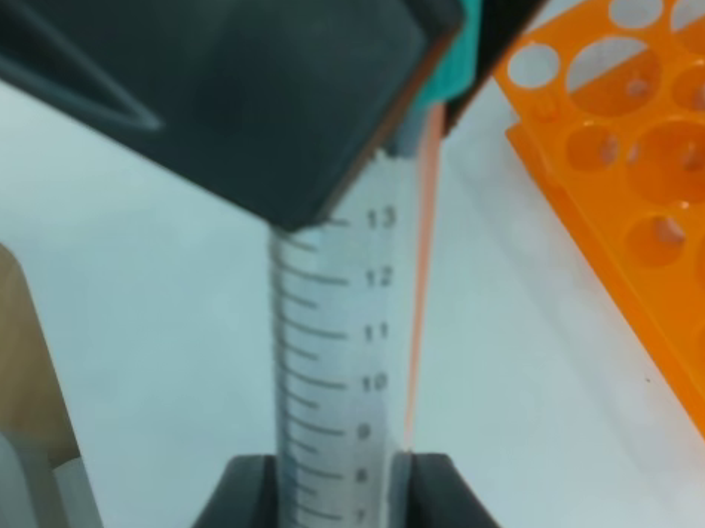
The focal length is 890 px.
What's the camera's distance to the tube located at x=336, y=377? Tell me briefly.
Maybe 9.6 centimetres.
What is the distance between point x=279, y=66 and the tube located at x=336, y=377, measured point to point? Tell me briefly.
Straight line: 3.7 centimetres.
Compute the depth of point x=80, y=89 in camera coordinates. Tell me briefly.
The camera is 7.3 centimetres from point x=80, y=89.
Need to know if point x=267, y=521 is further from the camera than point x=279, y=66. Return a boolean.
True
